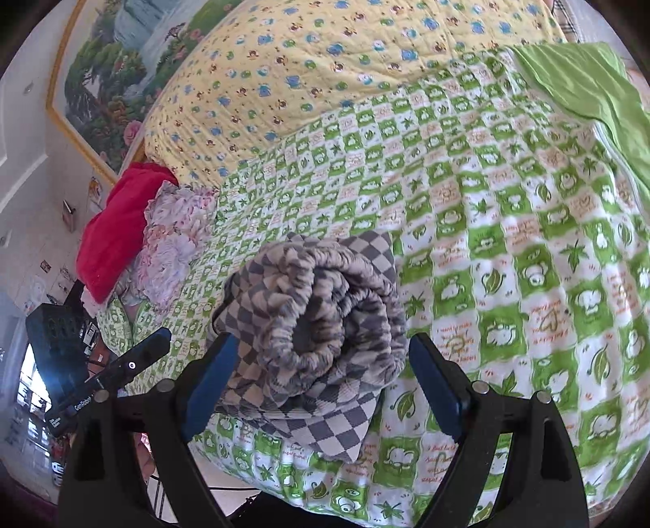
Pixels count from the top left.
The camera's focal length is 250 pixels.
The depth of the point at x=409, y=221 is 296 millimetres.
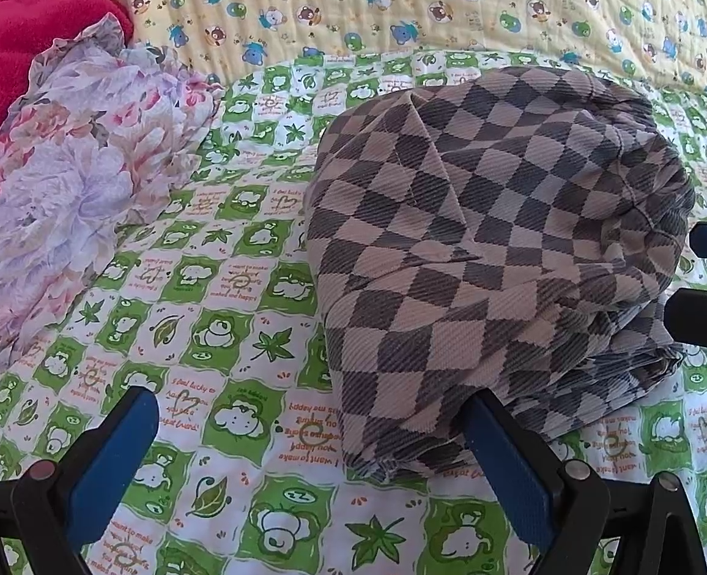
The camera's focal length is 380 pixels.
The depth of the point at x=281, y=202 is 318 millimetres.
